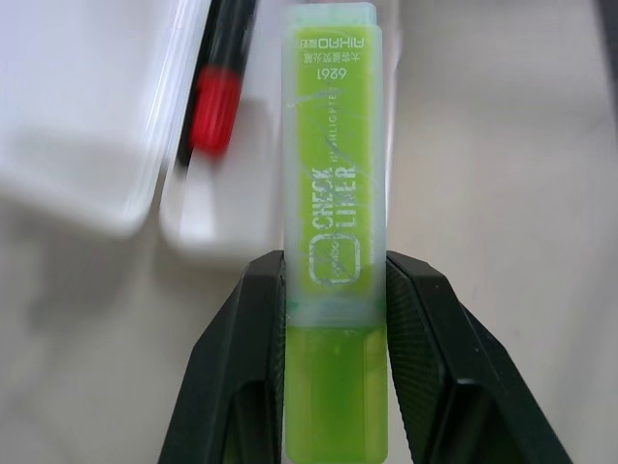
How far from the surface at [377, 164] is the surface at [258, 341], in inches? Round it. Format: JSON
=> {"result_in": 2}
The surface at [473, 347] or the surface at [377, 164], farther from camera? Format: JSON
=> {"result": "surface at [377, 164]"}
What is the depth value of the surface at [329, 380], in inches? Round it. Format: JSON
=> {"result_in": 3}
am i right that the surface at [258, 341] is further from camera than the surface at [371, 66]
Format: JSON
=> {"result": false}
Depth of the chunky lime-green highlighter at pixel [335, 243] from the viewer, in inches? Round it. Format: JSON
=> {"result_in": 3}
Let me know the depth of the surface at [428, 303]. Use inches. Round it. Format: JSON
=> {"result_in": 3}
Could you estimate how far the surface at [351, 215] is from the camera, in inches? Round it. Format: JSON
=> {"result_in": 3}
